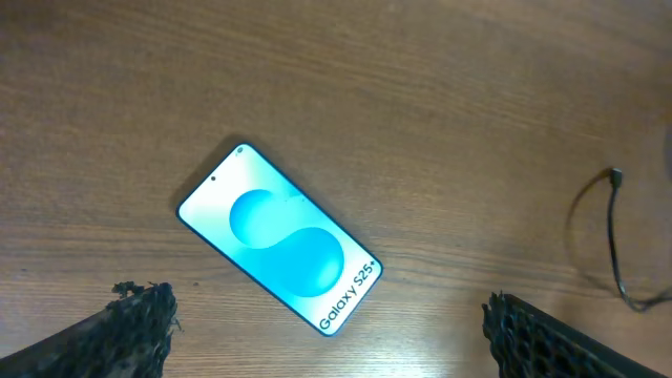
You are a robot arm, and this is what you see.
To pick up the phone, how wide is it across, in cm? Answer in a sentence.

Side to side, the width of the phone is about 7.3 cm.

